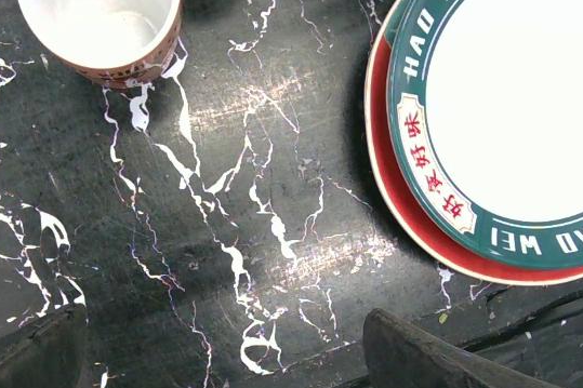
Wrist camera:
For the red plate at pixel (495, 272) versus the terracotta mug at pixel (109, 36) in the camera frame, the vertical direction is down.
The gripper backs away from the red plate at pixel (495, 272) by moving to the left.
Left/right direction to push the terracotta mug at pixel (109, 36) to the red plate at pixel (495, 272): right.
